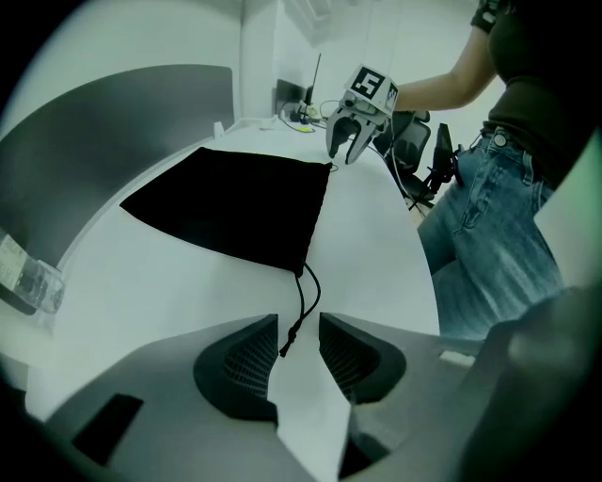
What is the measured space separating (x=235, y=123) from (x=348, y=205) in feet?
1.923

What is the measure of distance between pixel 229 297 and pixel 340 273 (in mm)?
105

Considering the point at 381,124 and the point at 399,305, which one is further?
the point at 381,124

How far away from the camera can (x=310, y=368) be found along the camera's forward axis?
0.084 m

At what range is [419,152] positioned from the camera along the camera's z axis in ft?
3.317

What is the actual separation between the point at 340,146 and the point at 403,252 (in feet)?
1.408

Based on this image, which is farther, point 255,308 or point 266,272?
point 266,272

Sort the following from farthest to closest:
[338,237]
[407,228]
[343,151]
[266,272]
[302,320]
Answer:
[343,151]
[407,228]
[338,237]
[266,272]
[302,320]

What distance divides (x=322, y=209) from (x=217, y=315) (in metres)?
0.173

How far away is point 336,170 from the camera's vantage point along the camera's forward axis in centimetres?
28.7

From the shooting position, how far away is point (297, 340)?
0.317ft

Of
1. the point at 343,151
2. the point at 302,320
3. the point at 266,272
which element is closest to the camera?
the point at 302,320

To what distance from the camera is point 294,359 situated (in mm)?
88

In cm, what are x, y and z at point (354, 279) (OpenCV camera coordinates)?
(5.3, 3.7, 13.5)

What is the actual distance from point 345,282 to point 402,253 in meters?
0.098

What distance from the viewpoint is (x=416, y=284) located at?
13.7 centimetres

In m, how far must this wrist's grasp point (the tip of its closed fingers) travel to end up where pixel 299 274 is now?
0.033

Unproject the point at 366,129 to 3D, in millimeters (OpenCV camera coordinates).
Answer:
(127, -221, 221)

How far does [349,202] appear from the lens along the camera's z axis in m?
0.215

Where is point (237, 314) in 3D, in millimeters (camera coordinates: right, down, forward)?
(-51, 58, 102)

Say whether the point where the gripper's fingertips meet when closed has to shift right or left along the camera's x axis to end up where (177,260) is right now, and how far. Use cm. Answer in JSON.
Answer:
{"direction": "left", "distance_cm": 13.7}

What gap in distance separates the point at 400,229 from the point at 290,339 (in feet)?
0.691

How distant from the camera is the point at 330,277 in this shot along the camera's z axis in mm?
134

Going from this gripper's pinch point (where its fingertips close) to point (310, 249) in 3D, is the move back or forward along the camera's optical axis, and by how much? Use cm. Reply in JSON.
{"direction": "forward", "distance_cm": 4.2}

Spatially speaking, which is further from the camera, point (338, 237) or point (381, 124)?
point (381, 124)

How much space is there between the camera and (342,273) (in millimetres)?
138

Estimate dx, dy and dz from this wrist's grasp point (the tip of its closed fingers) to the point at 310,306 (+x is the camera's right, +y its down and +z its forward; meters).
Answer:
(0.000, 0.001, 0.005)
